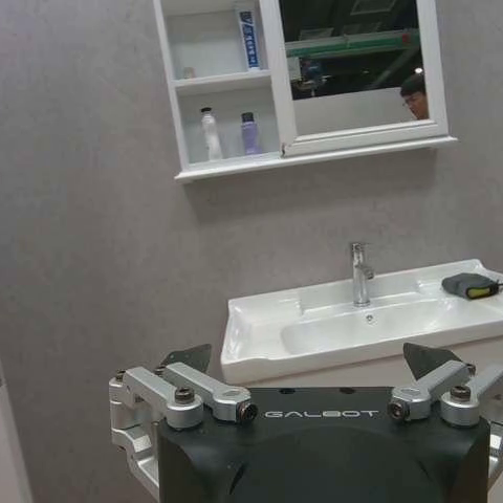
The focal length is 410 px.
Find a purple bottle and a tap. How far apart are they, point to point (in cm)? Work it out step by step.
Purple bottle: pixel (248, 128), depth: about 113.1 cm
Tap: pixel (363, 272), depth: about 117.3 cm
Offset in the image plane: about 51.2 cm
Depth offset = 117.3 - 113.1 = 4.2 cm
Distance = sqrt(offset in the image plane^2 + depth offset^2) = sqrt(51.2^2 + 4.2^2) = 51.4 cm
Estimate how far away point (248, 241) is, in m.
1.24
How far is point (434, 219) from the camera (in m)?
1.29
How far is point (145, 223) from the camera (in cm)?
120.8
